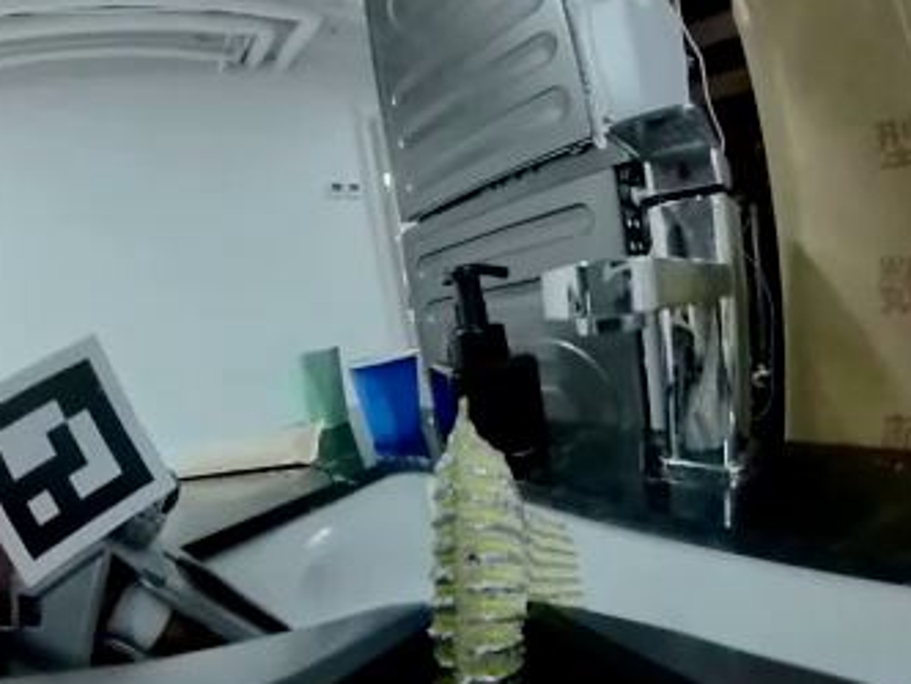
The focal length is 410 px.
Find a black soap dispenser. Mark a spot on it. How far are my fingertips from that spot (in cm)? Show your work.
Where the fingertips would meet: at (472, 592), depth ≈ 10.7 cm
Black soap dispenser: at (500, 385), depth ≈ 28.6 cm
Forward = object depth − fingertip depth = 28.6 − 10.7 = 17.9 cm
Right of the fingertips ≈ 0.9 cm
Down from the fingertips ≈ -6.1 cm
Straight-line distance = √(forward² + right² + down²) = √(17.9² + 0.9² + (-6.1)²) = 18.9 cm
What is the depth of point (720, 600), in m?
0.172
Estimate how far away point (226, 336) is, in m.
1.796
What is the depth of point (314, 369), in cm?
44.0
